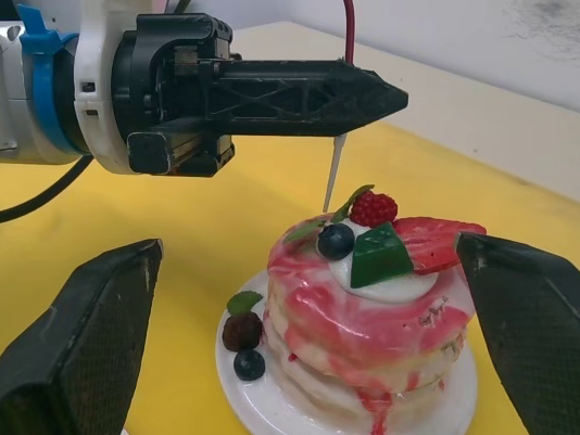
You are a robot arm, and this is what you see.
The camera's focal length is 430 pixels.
[request] Distance of the surface at [92, 135] relative to the cake at [362, 306] (mm)? Tell me briefly.
[reply] Estimated: 119 millimeters.
[request] From this vantage point, how far off is the cake at [362, 306] (mm)? Tell me briefly.
[reply] The cake at [362, 306] sits about 157 millimeters away.
[request] Given 270 millimeters, is the surface at [503, 62] nearer the camera than that?
[reply] No.
[request] Give me the depth of the surface at [552, 51]. (Unit: mm) Tell me briefly.
[reply] 552 millimeters or so.
[request] From the camera's viewpoint, is the surface at [116, 318] closer in than the surface at [406, 409]?
[reply] Yes.
